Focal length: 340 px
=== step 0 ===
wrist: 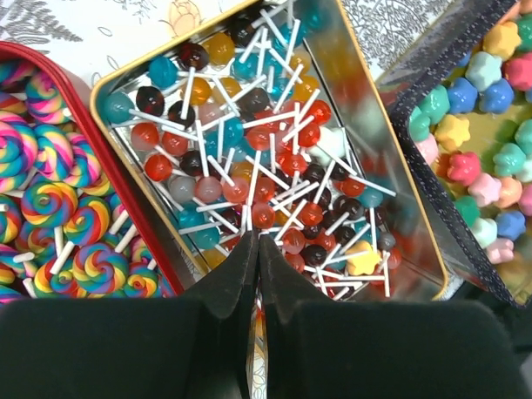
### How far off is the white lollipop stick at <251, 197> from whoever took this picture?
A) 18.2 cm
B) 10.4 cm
A

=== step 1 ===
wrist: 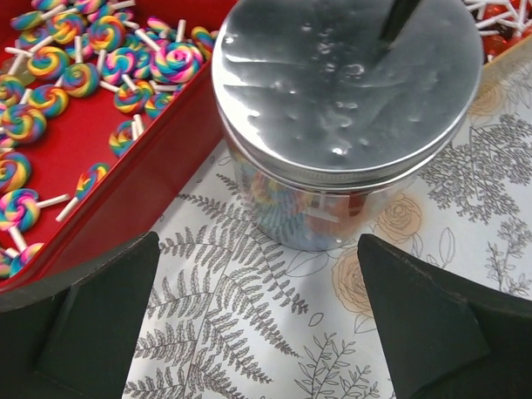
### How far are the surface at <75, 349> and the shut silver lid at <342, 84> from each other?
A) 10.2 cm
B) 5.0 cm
A

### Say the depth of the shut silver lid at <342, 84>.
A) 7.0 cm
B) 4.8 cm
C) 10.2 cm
C

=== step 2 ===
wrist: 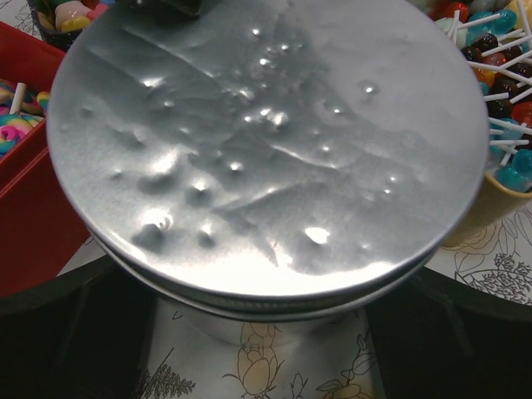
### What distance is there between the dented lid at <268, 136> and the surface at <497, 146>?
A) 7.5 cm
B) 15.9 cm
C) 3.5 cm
B

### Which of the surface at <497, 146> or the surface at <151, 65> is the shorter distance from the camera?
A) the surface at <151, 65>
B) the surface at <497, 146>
A

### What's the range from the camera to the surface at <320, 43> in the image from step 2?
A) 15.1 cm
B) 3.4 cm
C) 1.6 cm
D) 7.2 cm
D

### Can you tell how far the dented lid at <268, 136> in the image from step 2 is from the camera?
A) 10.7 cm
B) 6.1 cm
B

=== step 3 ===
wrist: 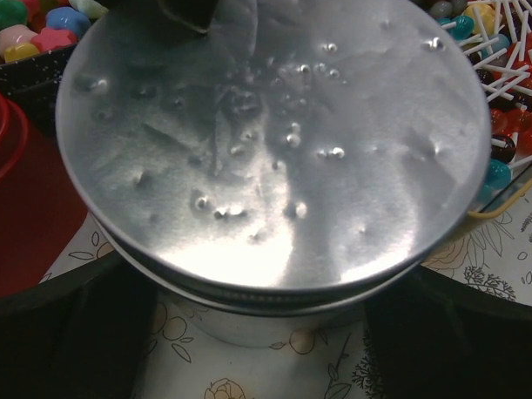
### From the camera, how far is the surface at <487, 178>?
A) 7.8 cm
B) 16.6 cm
B

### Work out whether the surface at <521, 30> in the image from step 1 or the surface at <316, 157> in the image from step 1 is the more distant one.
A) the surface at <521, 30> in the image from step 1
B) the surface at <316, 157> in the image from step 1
A

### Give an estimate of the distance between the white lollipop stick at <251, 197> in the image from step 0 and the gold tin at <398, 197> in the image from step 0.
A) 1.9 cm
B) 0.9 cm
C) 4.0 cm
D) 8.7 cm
D

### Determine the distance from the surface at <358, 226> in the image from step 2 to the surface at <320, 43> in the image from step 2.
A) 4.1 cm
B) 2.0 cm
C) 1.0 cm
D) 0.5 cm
A

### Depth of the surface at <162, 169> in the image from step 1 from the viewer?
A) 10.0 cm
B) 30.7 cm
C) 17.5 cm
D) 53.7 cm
C

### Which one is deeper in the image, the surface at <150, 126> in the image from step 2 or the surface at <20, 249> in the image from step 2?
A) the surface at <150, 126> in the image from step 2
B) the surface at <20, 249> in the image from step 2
B

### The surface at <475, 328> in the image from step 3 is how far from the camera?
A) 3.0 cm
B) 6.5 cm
B

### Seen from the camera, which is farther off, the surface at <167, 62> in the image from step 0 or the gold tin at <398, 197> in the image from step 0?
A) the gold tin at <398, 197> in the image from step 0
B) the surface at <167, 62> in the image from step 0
A

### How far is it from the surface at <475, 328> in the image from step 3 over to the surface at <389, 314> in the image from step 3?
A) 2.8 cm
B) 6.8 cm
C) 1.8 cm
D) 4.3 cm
D

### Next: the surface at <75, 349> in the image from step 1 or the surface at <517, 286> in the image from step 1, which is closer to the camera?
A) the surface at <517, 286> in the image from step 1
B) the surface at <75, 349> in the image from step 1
B

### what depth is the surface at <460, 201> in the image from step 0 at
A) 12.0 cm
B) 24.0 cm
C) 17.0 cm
B

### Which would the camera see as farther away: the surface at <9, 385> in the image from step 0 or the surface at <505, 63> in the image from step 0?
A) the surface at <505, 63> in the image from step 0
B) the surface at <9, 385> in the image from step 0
A

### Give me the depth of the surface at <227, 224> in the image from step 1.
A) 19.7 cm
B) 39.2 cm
A

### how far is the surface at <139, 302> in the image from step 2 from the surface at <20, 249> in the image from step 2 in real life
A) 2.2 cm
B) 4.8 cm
B

